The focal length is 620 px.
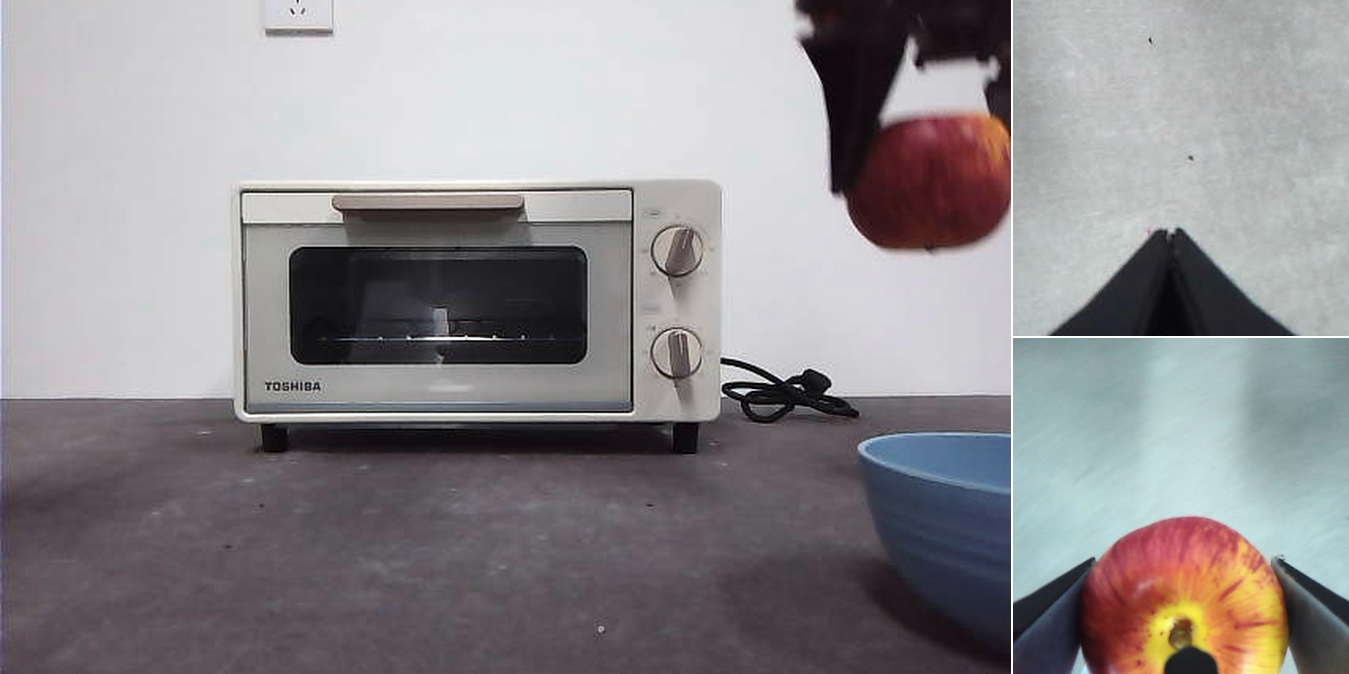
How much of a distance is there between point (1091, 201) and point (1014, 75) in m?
0.078

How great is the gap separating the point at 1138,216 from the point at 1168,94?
0.074m

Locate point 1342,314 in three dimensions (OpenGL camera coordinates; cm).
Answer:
(9.4, -8.5, -37.0)

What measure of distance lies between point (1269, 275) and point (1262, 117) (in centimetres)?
9.4

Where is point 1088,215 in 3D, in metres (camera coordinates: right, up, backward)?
(-0.048, -0.025, -0.321)

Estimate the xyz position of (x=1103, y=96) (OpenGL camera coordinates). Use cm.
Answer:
(-4.3, 4.0, -33.7)

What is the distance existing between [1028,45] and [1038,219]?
0.306ft

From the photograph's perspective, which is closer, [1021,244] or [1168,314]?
[1168,314]

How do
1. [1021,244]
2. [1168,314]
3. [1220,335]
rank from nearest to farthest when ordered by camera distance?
[1220,335] → [1168,314] → [1021,244]

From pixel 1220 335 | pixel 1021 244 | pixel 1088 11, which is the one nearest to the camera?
pixel 1220 335

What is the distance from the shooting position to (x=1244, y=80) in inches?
14.83

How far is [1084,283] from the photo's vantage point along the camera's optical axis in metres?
0.313

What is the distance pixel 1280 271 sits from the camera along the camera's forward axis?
36.0 centimetres

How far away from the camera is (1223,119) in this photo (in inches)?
14.38

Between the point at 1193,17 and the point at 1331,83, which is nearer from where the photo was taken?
the point at 1193,17

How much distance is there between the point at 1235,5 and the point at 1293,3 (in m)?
0.045

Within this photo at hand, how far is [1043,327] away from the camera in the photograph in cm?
30.2

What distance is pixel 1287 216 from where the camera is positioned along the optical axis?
369mm

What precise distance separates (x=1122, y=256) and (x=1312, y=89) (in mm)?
167

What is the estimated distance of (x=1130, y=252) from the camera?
32.6 centimetres

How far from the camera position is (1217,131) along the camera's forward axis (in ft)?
1.187

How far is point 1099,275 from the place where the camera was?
0.317 meters
